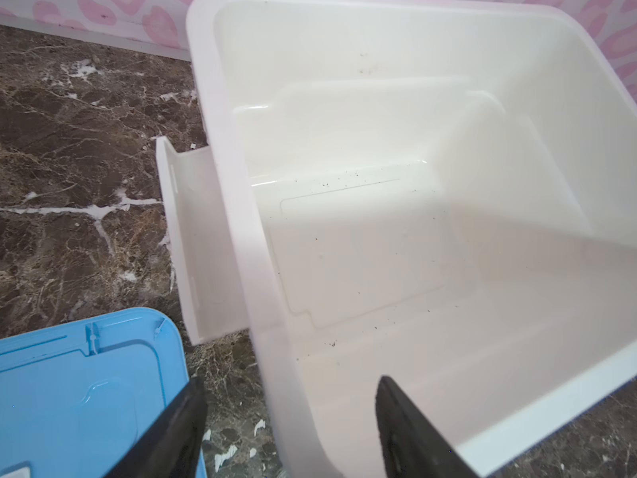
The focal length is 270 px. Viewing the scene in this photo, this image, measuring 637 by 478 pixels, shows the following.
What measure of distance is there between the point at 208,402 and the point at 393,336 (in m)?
0.19

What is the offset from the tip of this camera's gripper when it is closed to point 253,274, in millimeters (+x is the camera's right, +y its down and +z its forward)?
(-14, -38, 5)

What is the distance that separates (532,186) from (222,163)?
316mm

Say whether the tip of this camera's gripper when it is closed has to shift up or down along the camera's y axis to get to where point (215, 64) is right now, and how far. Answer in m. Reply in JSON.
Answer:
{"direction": "up", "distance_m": 0.127}

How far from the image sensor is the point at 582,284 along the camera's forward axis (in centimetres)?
27.1

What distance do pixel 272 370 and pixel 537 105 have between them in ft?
1.08

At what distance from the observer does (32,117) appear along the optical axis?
0.24 meters

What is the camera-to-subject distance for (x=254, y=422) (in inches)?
9.13

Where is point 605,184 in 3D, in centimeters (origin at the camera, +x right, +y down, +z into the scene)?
(23.8, -4.3, 25.2)

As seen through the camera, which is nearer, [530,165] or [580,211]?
[580,211]

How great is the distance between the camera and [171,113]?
0.29 meters

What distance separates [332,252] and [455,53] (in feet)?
0.63

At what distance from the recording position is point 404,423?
7.5cm

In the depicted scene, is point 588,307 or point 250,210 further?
point 588,307

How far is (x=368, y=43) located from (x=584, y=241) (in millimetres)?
256

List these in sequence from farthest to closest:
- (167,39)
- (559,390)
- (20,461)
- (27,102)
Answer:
(167,39)
(27,102)
(20,461)
(559,390)

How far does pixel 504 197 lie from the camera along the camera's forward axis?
1.046 ft

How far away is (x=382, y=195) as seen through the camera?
1.137 feet

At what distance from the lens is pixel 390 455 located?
85 mm

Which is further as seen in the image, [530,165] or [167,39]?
[167,39]

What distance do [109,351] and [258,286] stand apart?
0.652 ft

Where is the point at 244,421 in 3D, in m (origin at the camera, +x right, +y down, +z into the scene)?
(-0.066, 0.150, 0.230)

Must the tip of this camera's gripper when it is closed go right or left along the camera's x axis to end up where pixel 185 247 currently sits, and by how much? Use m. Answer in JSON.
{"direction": "left", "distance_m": 0.049}

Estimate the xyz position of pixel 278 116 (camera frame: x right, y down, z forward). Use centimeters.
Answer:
(-3.2, -8.8, 20.4)

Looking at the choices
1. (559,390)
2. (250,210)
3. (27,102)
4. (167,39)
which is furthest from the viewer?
(167,39)

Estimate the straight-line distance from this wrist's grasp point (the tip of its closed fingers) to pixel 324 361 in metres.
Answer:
0.18

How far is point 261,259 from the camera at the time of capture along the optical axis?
10.0 centimetres
